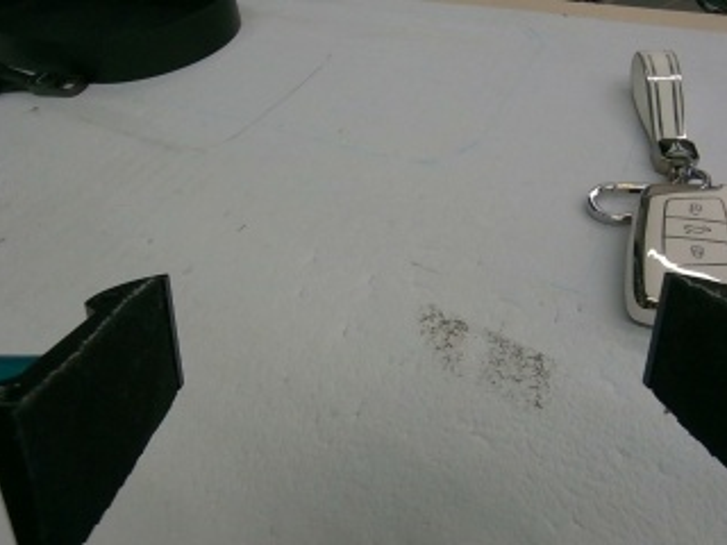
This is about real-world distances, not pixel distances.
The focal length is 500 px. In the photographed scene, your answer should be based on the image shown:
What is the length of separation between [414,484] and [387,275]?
83mm

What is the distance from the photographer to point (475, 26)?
35.5cm

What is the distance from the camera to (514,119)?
26.9 centimetres

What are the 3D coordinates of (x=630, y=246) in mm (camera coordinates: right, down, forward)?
(101, -10, 187)

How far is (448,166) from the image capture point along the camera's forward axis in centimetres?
24.6

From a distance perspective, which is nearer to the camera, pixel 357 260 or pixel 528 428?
pixel 528 428

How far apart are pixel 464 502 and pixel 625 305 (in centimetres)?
9.4

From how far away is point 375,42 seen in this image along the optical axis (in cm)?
35.4

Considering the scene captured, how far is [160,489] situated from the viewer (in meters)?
0.152

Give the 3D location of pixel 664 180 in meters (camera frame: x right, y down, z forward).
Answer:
(0.137, -0.042, 0.225)

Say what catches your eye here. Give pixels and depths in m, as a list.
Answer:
- white strap [659, 101]: 0.244 m
- mat [491, 350]: 0.173 m

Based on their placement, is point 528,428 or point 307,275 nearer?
point 528,428

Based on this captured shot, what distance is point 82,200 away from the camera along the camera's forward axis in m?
0.259

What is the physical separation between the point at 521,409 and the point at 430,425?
1.15 inches

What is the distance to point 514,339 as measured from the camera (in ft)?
0.574

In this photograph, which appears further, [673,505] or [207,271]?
[207,271]

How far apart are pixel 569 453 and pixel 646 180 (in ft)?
0.464

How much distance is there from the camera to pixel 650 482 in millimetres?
139
